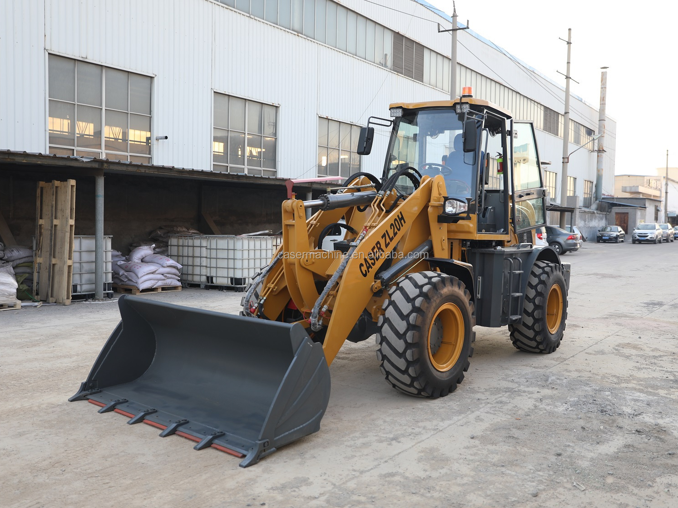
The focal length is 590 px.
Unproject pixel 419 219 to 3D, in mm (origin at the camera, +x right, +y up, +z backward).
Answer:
(829, 351, -6068)

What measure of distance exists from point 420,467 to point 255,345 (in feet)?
5.47

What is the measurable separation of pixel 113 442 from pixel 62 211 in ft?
26.2

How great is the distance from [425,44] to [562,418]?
24090 millimetres

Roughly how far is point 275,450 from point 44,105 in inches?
463

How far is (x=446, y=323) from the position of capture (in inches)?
227

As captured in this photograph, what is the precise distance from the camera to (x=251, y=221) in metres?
19.8

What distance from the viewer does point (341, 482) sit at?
3.81m

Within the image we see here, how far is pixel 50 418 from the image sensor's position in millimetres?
4961

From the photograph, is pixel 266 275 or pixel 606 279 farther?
pixel 606 279

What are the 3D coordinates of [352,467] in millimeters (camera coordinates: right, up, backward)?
(93, -1456, -4038)

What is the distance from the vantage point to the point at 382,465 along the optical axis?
408 cm

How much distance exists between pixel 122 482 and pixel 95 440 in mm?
816

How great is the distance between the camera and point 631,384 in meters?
6.19

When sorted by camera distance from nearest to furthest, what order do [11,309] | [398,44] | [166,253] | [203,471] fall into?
[203,471] < [11,309] < [166,253] < [398,44]

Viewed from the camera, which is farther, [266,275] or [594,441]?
[266,275]

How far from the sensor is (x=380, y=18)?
23.3 meters

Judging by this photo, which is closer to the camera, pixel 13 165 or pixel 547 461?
pixel 547 461

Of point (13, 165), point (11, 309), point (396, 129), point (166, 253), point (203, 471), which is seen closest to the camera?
point (203, 471)

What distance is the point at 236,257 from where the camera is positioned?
44.8 feet

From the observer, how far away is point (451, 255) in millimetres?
6538

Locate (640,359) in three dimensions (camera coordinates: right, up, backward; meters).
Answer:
(3.79, -1.33, -7.38)

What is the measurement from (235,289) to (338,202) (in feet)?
28.5
